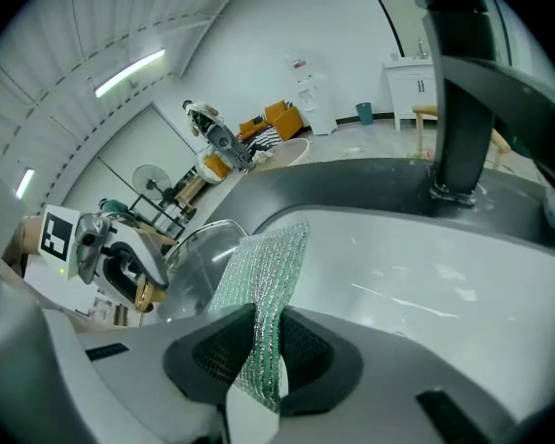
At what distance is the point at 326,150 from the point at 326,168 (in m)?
1.897

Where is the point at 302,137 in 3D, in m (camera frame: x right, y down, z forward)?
(0.454, -1.512, 2.456)

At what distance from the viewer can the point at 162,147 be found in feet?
9.192

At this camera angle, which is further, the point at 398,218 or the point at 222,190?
the point at 222,190

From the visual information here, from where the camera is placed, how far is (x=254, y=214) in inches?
9.59

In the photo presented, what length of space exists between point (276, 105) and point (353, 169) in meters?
2.987

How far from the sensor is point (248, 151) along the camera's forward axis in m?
2.797

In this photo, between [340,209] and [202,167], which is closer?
[340,209]

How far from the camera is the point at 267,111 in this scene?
2523 millimetres

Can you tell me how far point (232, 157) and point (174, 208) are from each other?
1.640 metres

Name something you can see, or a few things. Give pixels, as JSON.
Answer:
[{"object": "cloth", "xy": [268, 271]}]

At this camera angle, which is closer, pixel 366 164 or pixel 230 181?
pixel 366 164

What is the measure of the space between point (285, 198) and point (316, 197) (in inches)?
2.06

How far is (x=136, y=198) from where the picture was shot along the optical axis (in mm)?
2538

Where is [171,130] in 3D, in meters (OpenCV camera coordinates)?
(-2.577, -2.328, 2.856)

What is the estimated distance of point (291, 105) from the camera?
228.5cm

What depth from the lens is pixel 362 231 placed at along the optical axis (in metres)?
0.139

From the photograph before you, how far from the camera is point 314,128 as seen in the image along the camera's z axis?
2172mm
